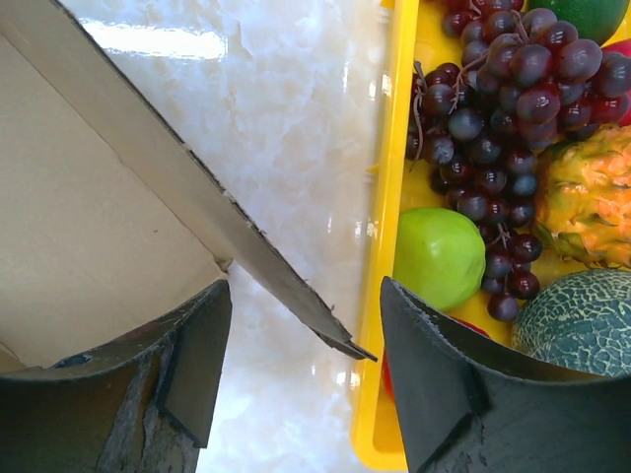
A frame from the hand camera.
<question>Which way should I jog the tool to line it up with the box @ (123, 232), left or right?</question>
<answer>left</answer>
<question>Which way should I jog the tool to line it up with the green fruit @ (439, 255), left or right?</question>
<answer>right</answer>
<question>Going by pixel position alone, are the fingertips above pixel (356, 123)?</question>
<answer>no</answer>
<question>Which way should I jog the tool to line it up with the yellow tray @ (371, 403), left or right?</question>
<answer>right</answer>
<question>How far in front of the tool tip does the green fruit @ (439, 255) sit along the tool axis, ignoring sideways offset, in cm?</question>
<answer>5.9</answer>
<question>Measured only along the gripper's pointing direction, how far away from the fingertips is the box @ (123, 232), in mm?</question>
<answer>88</answer>
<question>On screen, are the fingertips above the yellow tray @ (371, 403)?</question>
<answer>yes</answer>
